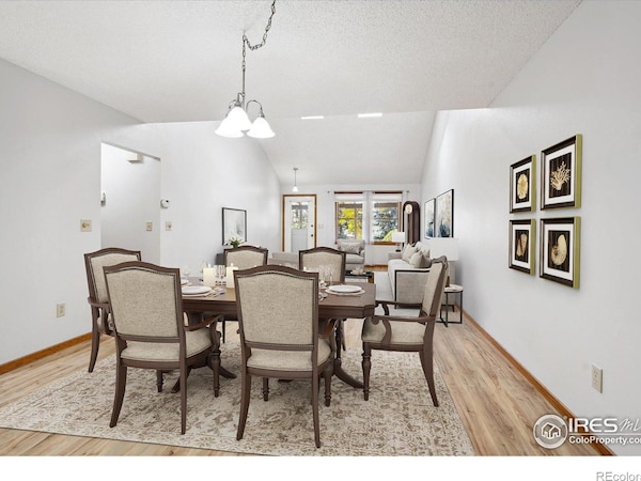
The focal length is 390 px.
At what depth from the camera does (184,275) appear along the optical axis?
3076 millimetres

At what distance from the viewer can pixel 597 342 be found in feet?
6.59

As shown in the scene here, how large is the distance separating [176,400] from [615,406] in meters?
2.47

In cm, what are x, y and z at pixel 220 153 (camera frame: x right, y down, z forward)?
(-184, -160, 712)

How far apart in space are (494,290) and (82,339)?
13.4ft

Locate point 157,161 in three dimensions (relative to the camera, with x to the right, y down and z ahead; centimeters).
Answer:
(-217, -105, 516)

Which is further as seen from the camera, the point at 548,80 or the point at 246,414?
the point at 548,80

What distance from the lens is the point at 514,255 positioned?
10.3 feet

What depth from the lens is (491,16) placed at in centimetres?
237

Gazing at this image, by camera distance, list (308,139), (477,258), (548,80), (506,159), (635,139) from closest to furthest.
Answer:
(635,139)
(548,80)
(506,159)
(477,258)
(308,139)

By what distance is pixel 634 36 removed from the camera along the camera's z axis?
174 centimetres

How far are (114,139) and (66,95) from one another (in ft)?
2.21

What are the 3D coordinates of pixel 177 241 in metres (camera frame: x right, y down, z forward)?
(-2.06, 0.01, 5.61)

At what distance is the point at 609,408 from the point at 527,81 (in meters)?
2.33

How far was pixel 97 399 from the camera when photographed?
8.36 ft

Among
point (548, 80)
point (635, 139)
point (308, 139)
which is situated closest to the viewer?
point (635, 139)

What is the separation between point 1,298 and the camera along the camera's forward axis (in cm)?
304

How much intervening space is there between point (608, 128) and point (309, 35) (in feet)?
6.09

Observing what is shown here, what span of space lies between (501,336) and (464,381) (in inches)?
34.8

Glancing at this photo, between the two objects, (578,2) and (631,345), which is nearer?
(631,345)

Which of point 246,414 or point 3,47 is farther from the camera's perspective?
point 3,47

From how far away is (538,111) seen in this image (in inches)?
108

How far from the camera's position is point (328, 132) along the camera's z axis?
27.6 ft
